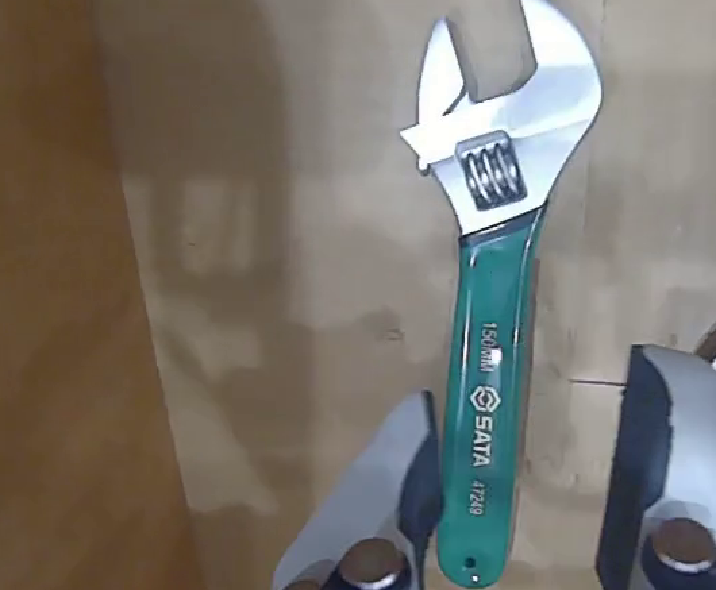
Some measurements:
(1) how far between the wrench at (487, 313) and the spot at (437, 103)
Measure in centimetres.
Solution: Straight line: 4.6 centimeters.
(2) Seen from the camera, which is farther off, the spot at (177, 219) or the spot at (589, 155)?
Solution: The spot at (177, 219) lies farther out.
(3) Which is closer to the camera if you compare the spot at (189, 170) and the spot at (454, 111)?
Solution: I'd say the spot at (454, 111).
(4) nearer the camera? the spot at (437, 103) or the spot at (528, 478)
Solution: It looks like the spot at (437, 103) is nearer.
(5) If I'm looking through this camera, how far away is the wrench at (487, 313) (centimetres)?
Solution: About 14.7 centimeters.
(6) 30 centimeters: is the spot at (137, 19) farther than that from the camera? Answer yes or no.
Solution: No
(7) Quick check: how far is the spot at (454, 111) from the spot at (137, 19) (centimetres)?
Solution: Somewhere around 7.4 centimeters.
